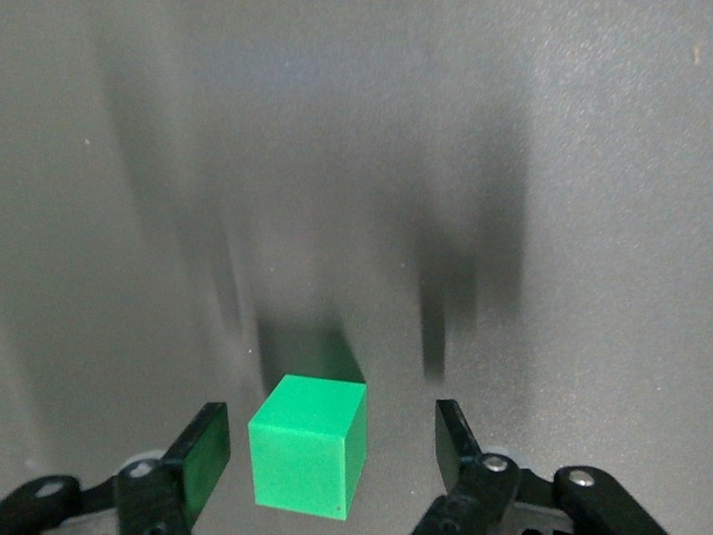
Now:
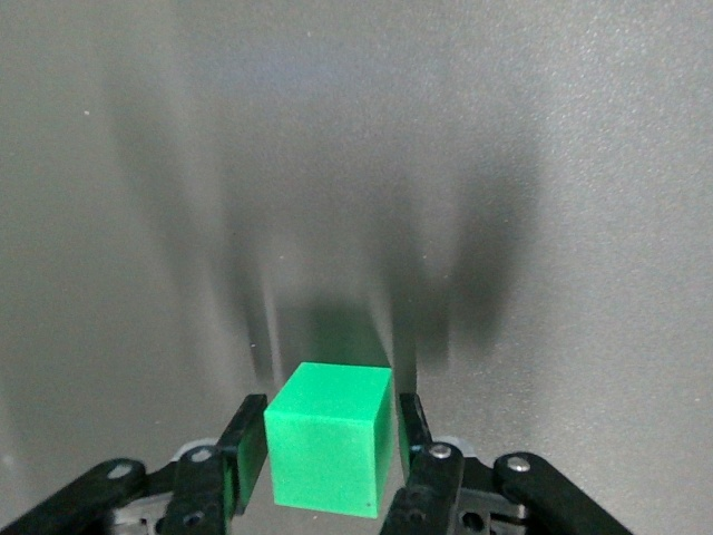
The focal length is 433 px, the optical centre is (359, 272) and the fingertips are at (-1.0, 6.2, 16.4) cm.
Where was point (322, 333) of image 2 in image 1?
[304, 347]
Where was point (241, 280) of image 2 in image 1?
[229, 295]
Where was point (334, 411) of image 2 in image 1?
[311, 424]
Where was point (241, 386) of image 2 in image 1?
[229, 395]
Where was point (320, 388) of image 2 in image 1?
[300, 401]
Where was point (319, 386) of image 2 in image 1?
[299, 399]
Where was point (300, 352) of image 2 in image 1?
[283, 365]
